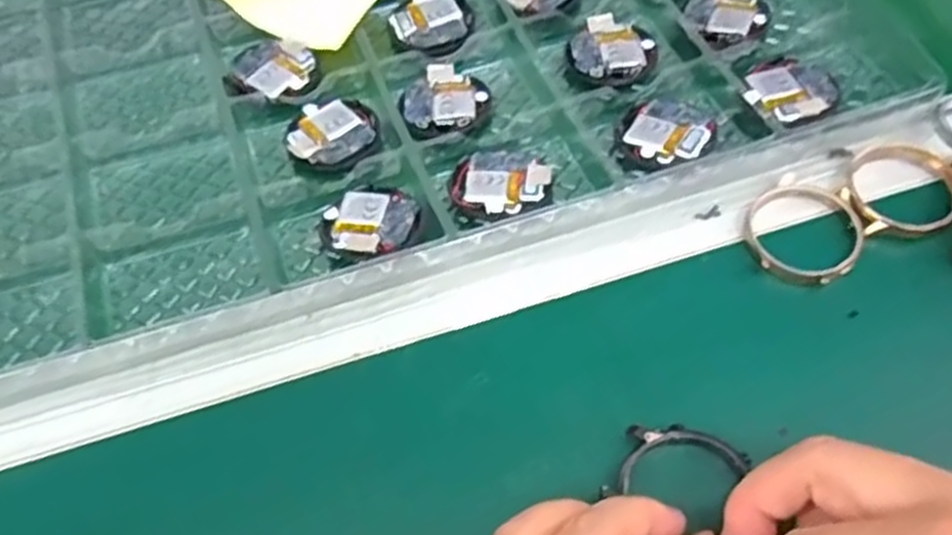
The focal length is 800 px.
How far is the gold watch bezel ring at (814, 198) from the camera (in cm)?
31.8
